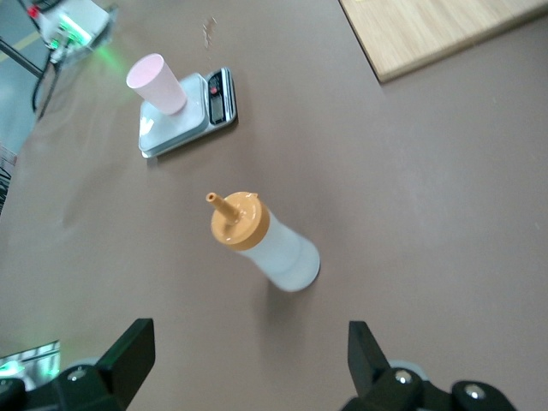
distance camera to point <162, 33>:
0.853 m
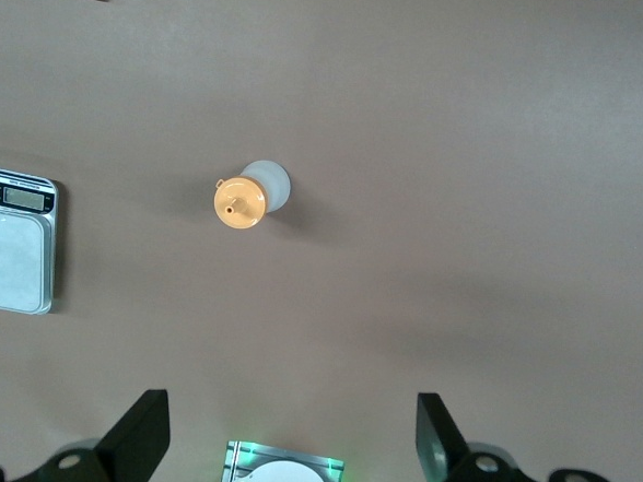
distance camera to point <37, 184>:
0.575 m
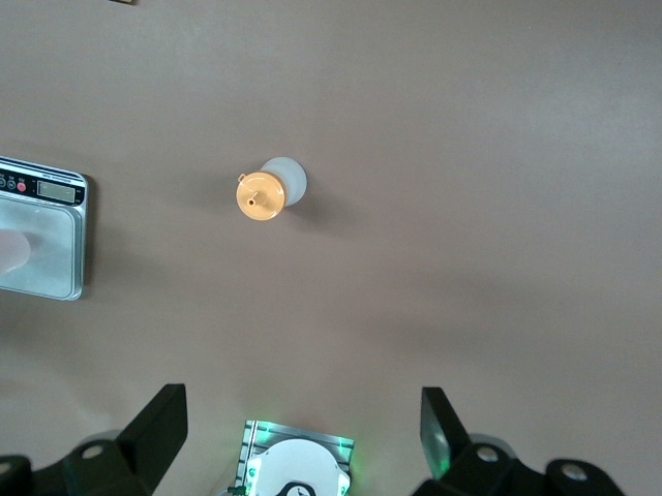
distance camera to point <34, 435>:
0.724 m
